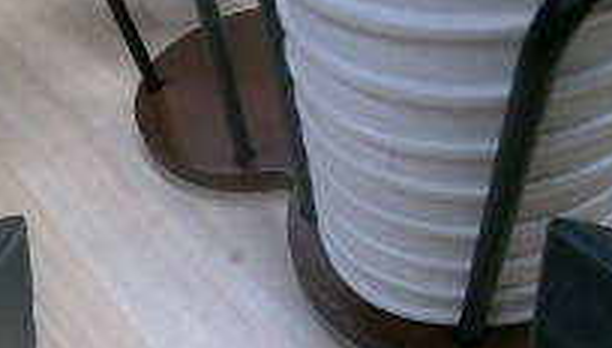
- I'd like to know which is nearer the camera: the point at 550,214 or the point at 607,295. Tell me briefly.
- The point at 607,295 is nearer the lens.
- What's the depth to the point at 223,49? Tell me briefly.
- Depth: 204 mm.
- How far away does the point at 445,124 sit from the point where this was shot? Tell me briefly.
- Somewhere near 131 mm.
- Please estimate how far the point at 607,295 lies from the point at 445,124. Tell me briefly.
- They're about 53 mm apart.
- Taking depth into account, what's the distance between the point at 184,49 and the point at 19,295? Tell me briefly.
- Estimated: 219 mm.
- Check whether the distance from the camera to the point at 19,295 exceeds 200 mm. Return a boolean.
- False
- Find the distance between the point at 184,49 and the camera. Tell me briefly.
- About 294 mm from the camera.
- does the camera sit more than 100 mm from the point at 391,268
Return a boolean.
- True
